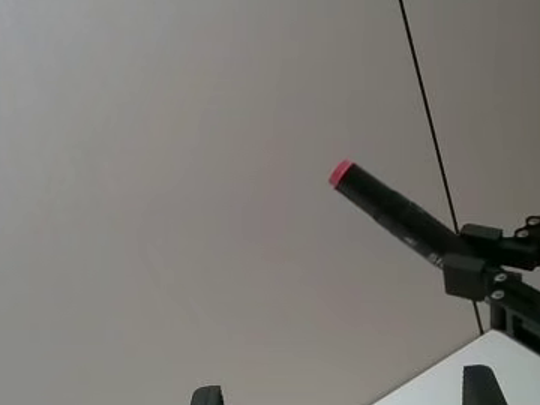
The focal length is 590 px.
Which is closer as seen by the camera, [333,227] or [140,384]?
[140,384]

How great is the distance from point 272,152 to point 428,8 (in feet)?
0.673

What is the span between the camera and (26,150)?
1.423 feet

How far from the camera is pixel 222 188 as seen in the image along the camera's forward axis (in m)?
0.491

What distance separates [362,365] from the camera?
56.3 cm

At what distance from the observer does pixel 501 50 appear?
0.580 m

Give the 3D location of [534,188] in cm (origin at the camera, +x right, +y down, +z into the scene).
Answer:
(28.8, -1.6, 62.0)

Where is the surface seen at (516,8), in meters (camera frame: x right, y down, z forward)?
(0.251, -0.198, 0.580)

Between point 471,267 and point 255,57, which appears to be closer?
point 471,267

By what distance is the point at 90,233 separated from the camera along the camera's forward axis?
1.500ft

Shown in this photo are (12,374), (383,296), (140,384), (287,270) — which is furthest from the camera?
(383,296)

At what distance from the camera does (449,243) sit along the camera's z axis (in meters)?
0.247

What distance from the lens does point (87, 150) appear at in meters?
0.449

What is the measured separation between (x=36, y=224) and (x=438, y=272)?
371 mm

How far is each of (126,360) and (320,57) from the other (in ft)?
0.974

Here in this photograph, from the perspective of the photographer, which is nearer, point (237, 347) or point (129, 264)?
point (129, 264)

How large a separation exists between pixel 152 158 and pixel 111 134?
0.035 meters

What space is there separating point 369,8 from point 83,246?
314 millimetres

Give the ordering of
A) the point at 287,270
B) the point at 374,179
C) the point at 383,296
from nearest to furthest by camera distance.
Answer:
1. the point at 374,179
2. the point at 287,270
3. the point at 383,296

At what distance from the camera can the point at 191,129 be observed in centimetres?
47.5

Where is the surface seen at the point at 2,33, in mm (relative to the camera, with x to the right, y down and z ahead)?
(-183, -116, 419)

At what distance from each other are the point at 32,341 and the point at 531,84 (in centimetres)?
52.6

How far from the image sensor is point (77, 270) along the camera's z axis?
457 millimetres
